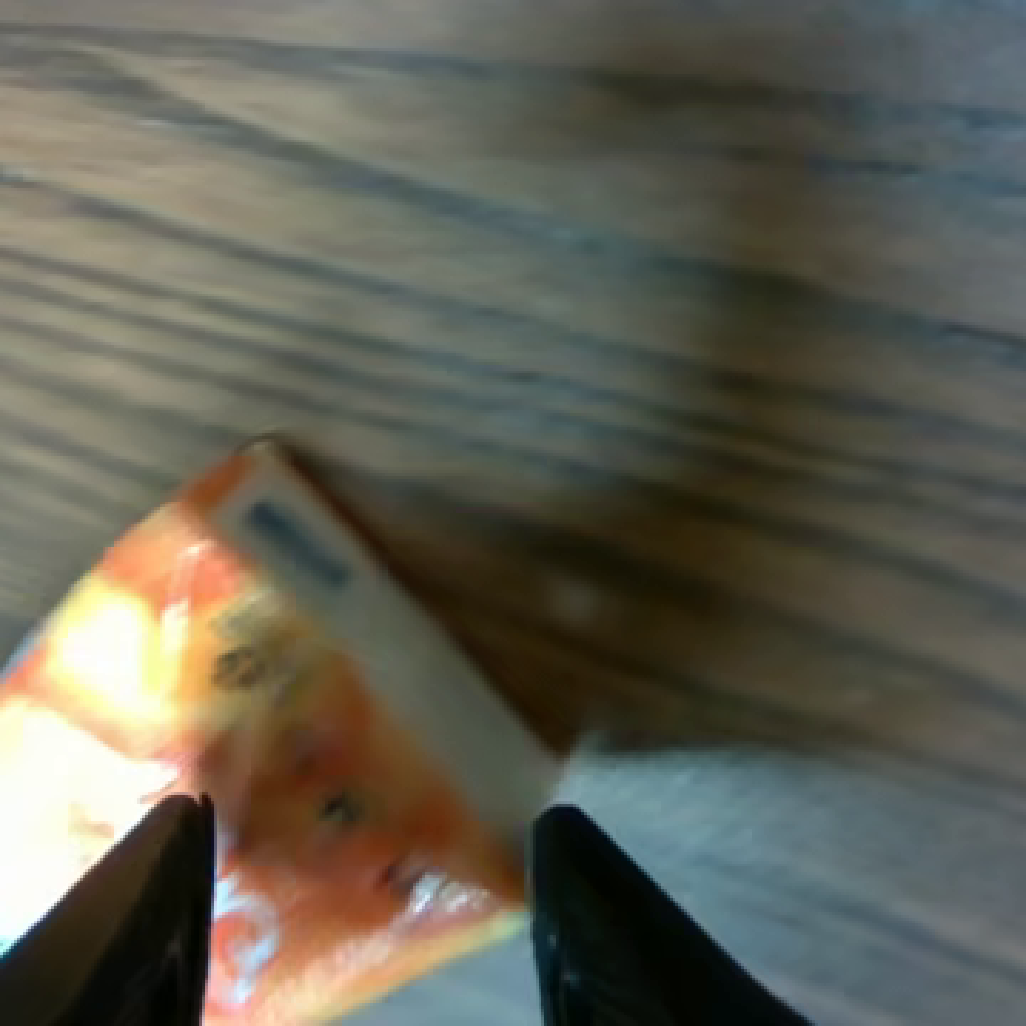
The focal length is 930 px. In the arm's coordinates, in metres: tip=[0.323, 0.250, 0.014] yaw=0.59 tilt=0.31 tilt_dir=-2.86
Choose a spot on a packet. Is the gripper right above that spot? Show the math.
Packet: pixel (237, 674)
Where the gripper would land: (377, 848)
Offset right in the picture ≈ -0.014 m
Offset up in the picture ≈ 0.019 m
Picture right, in the arm's axes = (cos(yaw), sin(yaw)) = (cos(0.59), sin(0.59)) = (0.831, 0.556)
Picture up, in the arm's axes = (-sin(yaw), cos(yaw)) = (-0.556, 0.831)
Move = offset right · picture right + offset up · picture up = -0.014 · (0.831, 0.556) + 0.019 · (-0.556, 0.831) = (-0.022, 0.008) m
Goal = tip + move = (0.323, 0.250) + (-0.022, 0.008) = (0.301, 0.258) m
Length of the move = √((-0.022)² + 0.008²) = 0.023 m
Lined up (within 0.02 m)? 0.023 ≥ 0.02, so no
